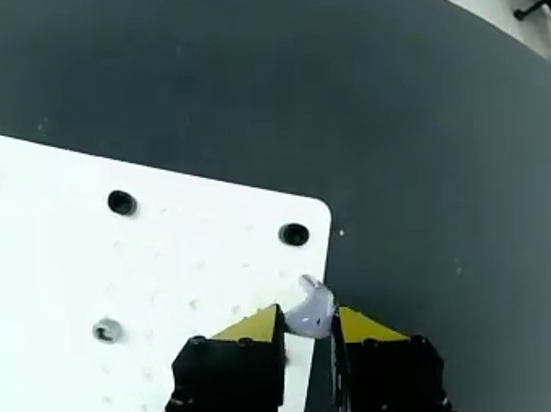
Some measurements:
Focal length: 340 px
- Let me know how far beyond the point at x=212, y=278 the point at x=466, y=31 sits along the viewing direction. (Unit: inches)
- 2.6 inches
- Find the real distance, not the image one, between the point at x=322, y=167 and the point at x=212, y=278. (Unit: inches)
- 3.2 inches
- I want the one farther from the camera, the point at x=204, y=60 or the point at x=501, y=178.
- the point at x=501, y=178
